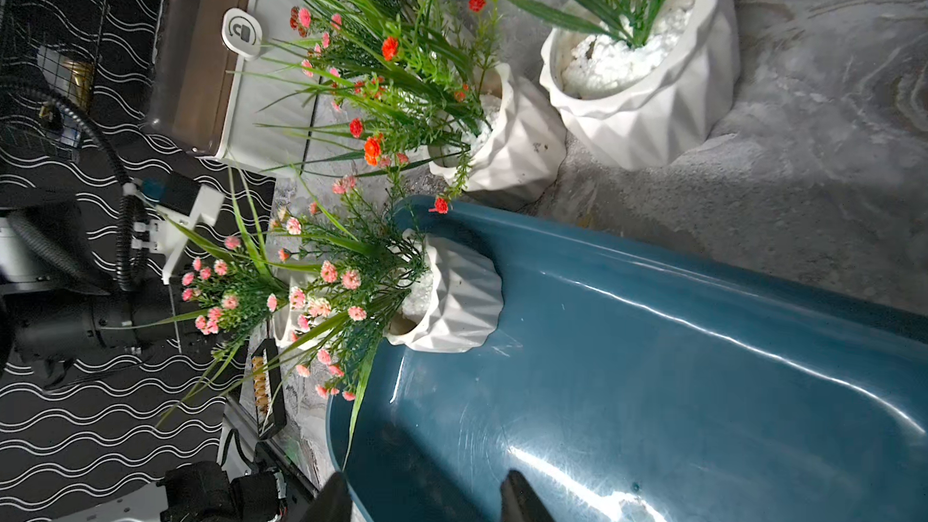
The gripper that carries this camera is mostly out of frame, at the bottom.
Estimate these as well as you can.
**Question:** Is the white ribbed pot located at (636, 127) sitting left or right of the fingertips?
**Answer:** right

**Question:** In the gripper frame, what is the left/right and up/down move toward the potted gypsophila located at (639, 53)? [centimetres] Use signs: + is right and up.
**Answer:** (11.4, 11.1)

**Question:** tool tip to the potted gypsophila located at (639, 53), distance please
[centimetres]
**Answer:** 22.9

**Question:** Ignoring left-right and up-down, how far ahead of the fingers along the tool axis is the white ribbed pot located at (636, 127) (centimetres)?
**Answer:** 14.9

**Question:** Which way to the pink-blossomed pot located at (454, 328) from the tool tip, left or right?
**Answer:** right

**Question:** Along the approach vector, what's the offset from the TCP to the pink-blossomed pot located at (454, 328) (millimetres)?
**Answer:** 172

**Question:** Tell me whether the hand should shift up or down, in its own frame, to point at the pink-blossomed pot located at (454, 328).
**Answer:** down

